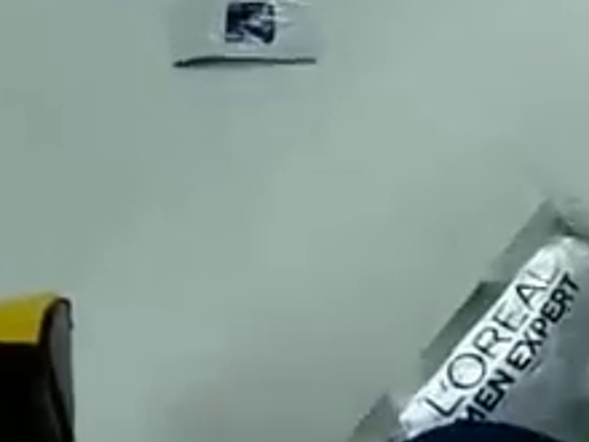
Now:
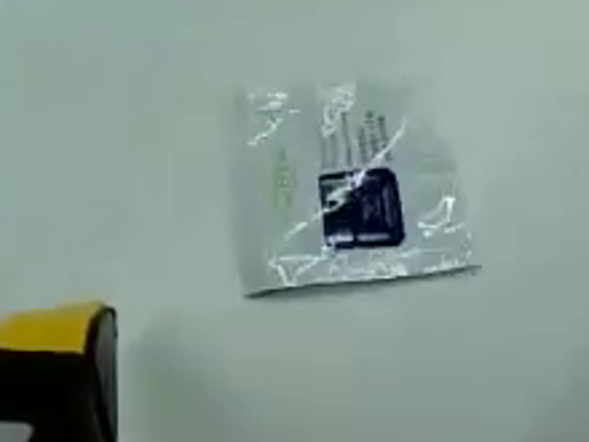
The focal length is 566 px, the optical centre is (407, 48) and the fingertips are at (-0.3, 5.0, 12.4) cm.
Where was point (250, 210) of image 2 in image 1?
[181, 26]
